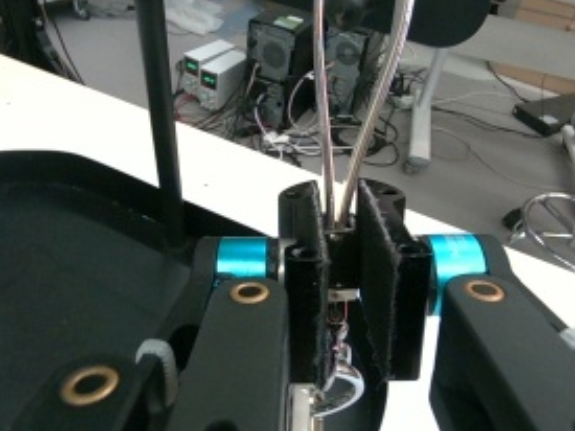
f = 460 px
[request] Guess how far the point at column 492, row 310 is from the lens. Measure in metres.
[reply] Around 0.065 metres.
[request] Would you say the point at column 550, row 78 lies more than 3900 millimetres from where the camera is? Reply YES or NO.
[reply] NO
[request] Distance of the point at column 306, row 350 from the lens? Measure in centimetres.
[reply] Approximately 8.3 centimetres.
